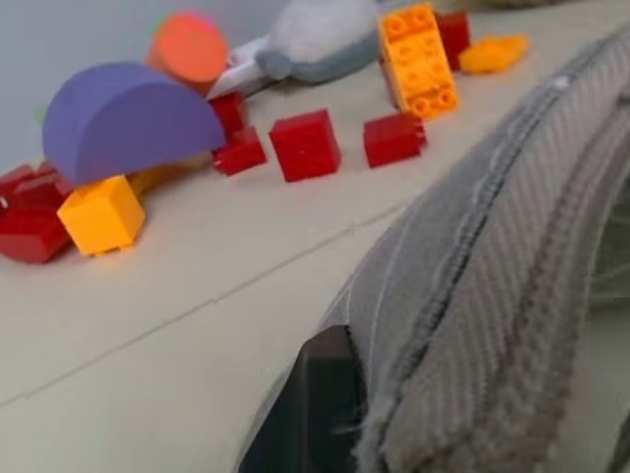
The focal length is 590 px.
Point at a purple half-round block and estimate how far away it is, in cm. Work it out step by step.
Location: (119, 120)
Opposite edges: (43, 137), (201, 96)
Apparent size = sqrt((201 - 43)^2 + (137 - 96)^2) = 163 px
True size ≈ 9.4 cm
Depth = focal length * true size / apparent size = 590 * 9.4 / 163 = 34.0 cm
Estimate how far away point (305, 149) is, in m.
0.32
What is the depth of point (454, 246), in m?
0.06
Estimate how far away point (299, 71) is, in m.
0.44
